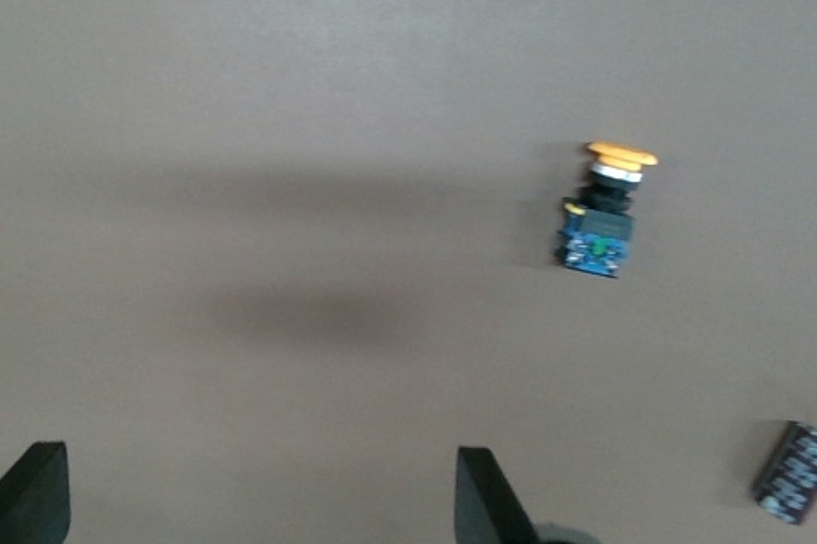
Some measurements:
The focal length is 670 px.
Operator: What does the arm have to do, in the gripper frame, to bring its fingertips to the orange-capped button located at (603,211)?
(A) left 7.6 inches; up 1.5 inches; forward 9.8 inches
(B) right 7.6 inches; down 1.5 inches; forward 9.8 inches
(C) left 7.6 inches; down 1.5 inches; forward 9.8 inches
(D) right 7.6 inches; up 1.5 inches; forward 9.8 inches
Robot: D
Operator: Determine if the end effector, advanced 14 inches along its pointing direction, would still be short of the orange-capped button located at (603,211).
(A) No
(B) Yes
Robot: A
